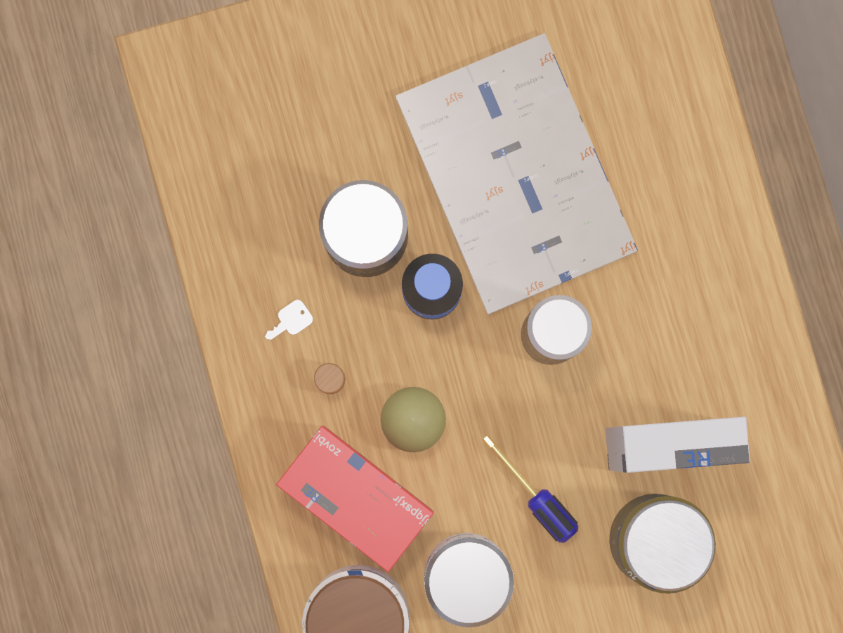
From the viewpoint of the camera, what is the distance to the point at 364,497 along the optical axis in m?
1.97

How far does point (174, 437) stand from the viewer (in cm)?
272.2

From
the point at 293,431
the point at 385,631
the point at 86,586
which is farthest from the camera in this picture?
the point at 86,586

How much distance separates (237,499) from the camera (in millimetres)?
2718

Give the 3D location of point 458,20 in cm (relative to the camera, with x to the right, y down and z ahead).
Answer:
(3.3, -26.1, 206.4)

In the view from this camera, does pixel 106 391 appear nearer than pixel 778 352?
No

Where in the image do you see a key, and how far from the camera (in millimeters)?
(291,319), 2046 millimeters

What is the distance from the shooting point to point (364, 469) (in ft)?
6.45

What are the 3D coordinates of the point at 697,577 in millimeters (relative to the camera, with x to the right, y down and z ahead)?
(226, 214, 1913)

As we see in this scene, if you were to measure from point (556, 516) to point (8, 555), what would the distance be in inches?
36.41

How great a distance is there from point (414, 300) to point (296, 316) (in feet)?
0.43

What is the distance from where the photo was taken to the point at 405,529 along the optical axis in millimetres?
1964

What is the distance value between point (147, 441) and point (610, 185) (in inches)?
34.36

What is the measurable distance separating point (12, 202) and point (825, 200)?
95.3cm

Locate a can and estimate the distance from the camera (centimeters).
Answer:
(556, 330), 191.5 centimeters

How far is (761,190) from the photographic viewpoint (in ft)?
6.75

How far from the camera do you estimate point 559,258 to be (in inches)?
80.29

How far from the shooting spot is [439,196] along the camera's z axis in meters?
2.04

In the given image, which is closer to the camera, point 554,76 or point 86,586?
point 554,76
